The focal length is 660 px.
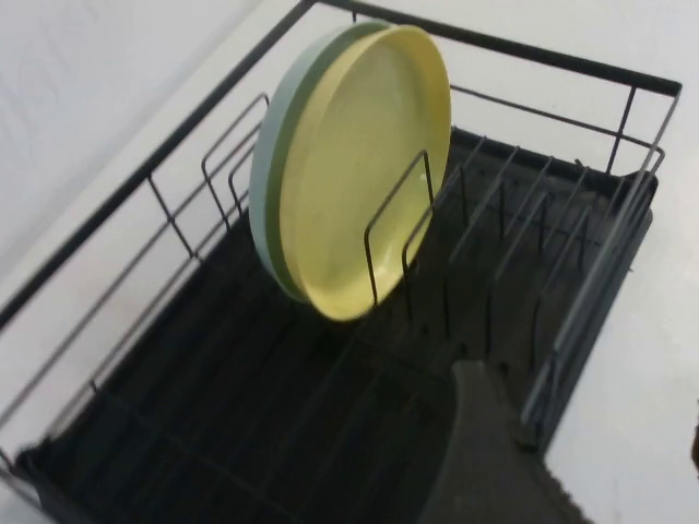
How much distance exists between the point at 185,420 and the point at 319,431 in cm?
9.7

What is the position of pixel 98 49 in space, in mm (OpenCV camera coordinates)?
(-229, -208, 628)

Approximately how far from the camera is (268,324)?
1.624ft

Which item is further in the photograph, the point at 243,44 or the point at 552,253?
the point at 243,44

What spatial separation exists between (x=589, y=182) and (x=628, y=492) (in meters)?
0.227

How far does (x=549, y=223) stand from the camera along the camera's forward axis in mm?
497

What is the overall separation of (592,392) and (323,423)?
176 mm

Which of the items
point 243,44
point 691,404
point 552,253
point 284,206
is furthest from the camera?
point 243,44

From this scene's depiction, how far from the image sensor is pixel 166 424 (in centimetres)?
46.9

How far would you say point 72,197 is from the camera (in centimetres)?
65.0

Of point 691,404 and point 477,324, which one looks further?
point 477,324

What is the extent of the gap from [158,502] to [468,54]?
0.479 m

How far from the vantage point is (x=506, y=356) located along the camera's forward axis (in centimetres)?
44.7

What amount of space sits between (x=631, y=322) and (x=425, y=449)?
166 mm

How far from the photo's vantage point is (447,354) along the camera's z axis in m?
0.454

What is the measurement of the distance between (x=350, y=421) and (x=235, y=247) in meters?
0.183

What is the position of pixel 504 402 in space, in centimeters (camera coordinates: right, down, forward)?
(2.4, 2.0, 10.0)

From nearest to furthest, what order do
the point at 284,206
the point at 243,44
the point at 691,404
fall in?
the point at 691,404 < the point at 284,206 < the point at 243,44

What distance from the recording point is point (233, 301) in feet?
1.690

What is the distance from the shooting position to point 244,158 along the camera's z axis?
0.590m

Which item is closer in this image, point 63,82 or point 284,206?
point 284,206

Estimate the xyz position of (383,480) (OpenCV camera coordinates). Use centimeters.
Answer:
(2.6, 13.4, 42.2)

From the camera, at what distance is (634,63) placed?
1.910 ft
